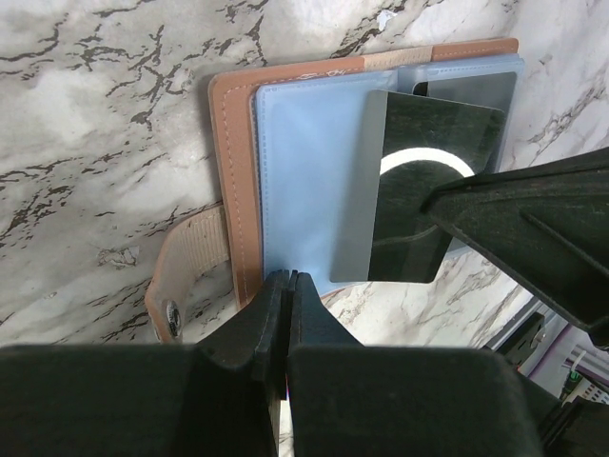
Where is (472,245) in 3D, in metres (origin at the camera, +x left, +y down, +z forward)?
(-0.070, 0.005, 0.159)

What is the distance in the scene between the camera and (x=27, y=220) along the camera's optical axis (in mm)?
96

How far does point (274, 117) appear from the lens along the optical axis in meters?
0.118

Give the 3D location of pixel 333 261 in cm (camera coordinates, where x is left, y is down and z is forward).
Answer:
(-1.1, 1.2, 16.4)

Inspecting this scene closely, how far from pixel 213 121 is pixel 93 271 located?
58mm

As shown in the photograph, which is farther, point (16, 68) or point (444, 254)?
point (444, 254)

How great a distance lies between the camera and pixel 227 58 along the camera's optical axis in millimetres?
109

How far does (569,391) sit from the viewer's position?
72.9cm

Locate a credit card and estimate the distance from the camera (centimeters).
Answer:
[419,191], 15.7 centimeters

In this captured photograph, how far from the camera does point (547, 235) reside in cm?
14.5

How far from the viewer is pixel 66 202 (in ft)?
0.327

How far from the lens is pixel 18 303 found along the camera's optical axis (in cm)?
10.3

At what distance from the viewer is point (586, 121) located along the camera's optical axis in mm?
286

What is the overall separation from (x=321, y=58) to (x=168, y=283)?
0.090 m

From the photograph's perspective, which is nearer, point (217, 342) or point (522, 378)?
point (217, 342)

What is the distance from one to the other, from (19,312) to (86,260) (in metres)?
0.022

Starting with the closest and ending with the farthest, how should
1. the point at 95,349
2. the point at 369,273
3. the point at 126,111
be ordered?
1. the point at 95,349
2. the point at 126,111
3. the point at 369,273

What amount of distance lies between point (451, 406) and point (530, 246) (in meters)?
0.143
